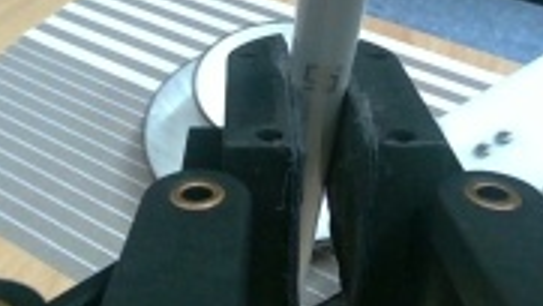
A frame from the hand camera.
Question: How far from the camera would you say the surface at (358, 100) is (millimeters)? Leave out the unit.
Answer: 88

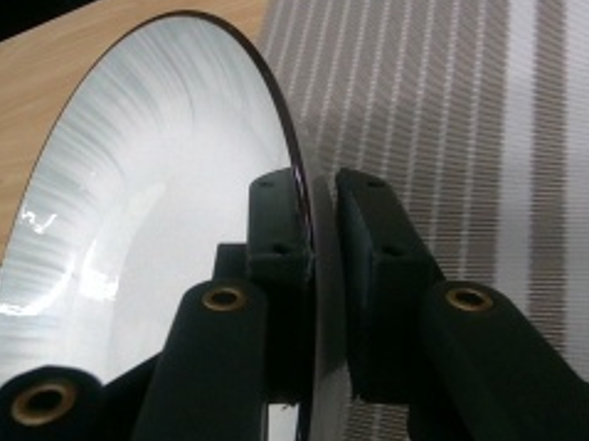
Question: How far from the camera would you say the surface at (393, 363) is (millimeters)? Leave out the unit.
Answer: 81

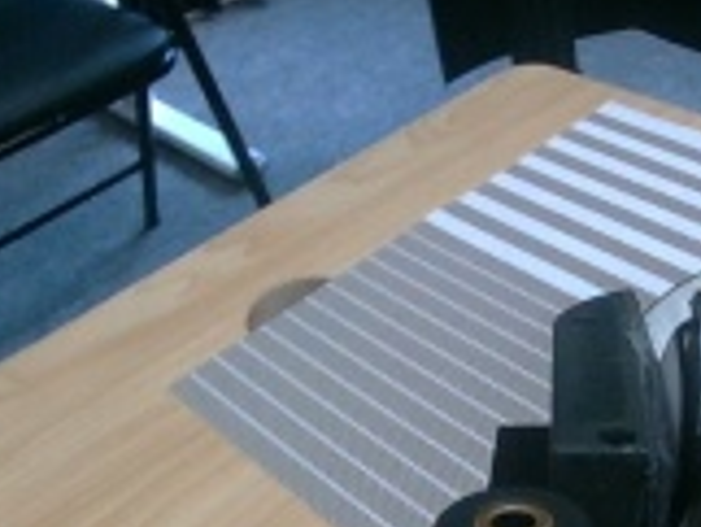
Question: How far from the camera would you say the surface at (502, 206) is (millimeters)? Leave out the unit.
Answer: 486

